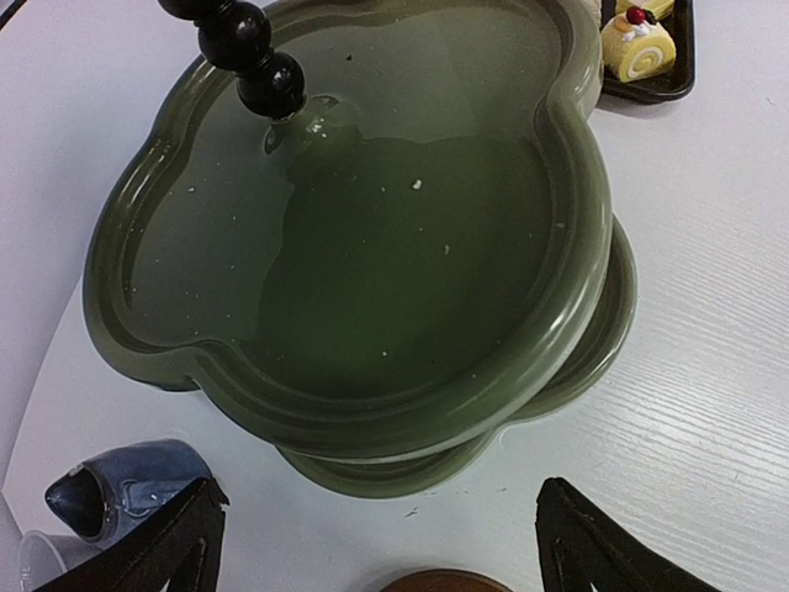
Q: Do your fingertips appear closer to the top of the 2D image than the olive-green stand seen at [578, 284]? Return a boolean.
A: false
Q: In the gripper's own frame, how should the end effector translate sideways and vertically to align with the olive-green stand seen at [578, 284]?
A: 0.044 meters right, 0.051 meters up
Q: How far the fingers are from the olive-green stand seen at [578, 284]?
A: 0.070 meters
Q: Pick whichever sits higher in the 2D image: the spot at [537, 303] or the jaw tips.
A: the spot at [537, 303]
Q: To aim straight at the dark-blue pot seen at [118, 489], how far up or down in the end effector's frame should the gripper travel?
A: 0.102 meters down
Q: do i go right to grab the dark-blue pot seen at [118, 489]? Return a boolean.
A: false
